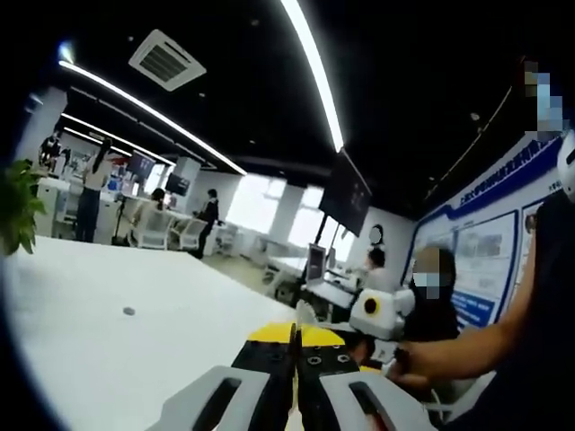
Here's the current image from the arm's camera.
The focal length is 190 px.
the surface at (433, 203) depth (from camera)	10.1 feet
deeper of the surface at (314, 224) and the surface at (341, 181)	The surface at (314, 224)
distance from the surface at (314, 224) to the surface at (278, 163)	5.6 feet
